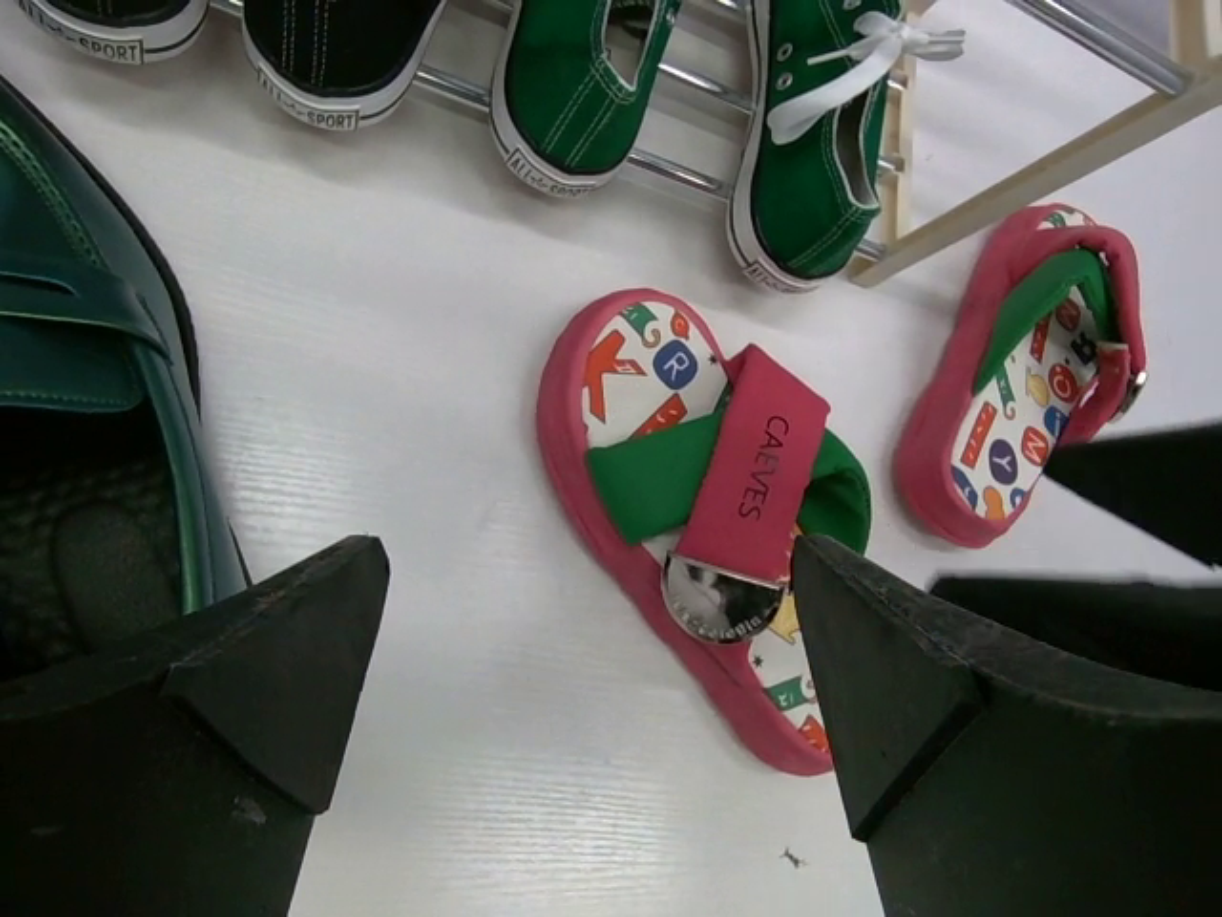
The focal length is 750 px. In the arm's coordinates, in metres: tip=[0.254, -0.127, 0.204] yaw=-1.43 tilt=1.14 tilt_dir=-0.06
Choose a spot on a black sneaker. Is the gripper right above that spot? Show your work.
Black sneaker: at (337, 62)
Going straight down, the gripper lands at: (424, 591)
Offset right in the picture ≈ -0.055 m
Offset up in the picture ≈ 0.190 m
Picture right, in the arm's axes = (cos(yaw), sin(yaw)) = (cos(-1.43), sin(-1.43)) = (0.140, -0.990)
Picture up, in the arm's axes = (-sin(yaw), cos(yaw)) = (0.990, 0.140)
Move = offset right × picture right + offset up × picture up = -0.055 × (0.140, -0.990) + 0.190 × (0.990, 0.140) = (0.180, 0.081) m
New position = tip + move = (0.254, -0.127) + (0.180, 0.081) = (0.434, -0.046) m
Length of the move = √(0.180² + 0.081²) = 0.197 m
Lined up (within 0.02 m)? 0.197 ≥ 0.02, so no
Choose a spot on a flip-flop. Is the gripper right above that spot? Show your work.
Flip-flop: at (690, 478)
Going straight down, the gripper lands at: (424, 591)
Offset right in the picture ≈ 0.101 m
Offset up in the picture ≈ 0.047 m
Picture right, in the arm's axes = (cos(yaw), sin(yaw)) = (cos(-1.43), sin(-1.43)) = (0.140, -0.990)
Picture up, in the arm's axes = (-sin(yaw), cos(yaw)) = (0.990, 0.140)
Move = offset right × picture right + offset up × picture up = 0.101 × (0.140, -0.990) + 0.047 × (0.990, 0.140) = (0.061, -0.093) m
New position = tip + move = (0.254, -0.127) + (0.061, -0.093) = (0.315, -0.220) m
Length of the move = √(0.061² + (-0.093)²) = 0.111 m
Lined up (within 0.02 m)? 0.111 ≥ 0.02, so no
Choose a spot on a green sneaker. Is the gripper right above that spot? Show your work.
Green sneaker: at (569, 86)
Going straight down, the gripper lands at: (424, 591)
Offset right in the picture ≈ 0.032 m
Offset up in the picture ≈ 0.195 m
Picture right, in the arm's axes = (cos(yaw), sin(yaw)) = (cos(-1.43), sin(-1.43)) = (0.140, -0.990)
Picture up, in the arm's axes = (-sin(yaw), cos(yaw)) = (0.990, 0.140)
Move = offset right × picture right + offset up × picture up = 0.032 × (0.140, -0.990) + 0.195 × (0.990, 0.140) = (0.198, -0.004) m
New position = tip + move = (0.254, -0.127) + (0.198, -0.004) = (0.452, -0.131) m
Length of the move = √(0.198² + (-0.004)²) = 0.198 m
Lined up (within 0.02 m)? 0.198 ≥ 0.02, so no
